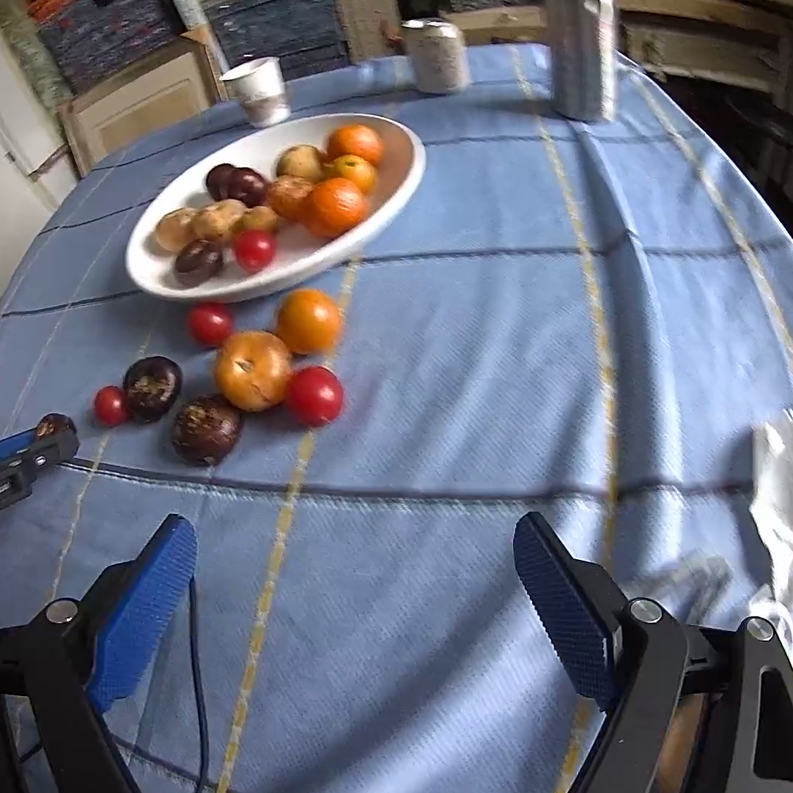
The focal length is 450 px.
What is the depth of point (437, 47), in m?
0.38
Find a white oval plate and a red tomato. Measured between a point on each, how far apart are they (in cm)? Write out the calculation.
White oval plate: pixel (144, 273), depth ≈ 31.8 cm
Red tomato: pixel (315, 391), depth ≈ 22.7 cm
Difference across the image ≈ 17.5 cm
Depth difference = 31.8 - 22.7 = 9.1 cm
Total distance = √(difference across the image² + depth difference²) = √(17.5² + 9.1²) = 19.7 cm
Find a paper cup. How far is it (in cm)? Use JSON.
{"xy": [253, 84], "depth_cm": 44.4}
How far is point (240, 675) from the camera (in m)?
0.18
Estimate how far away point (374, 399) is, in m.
0.24
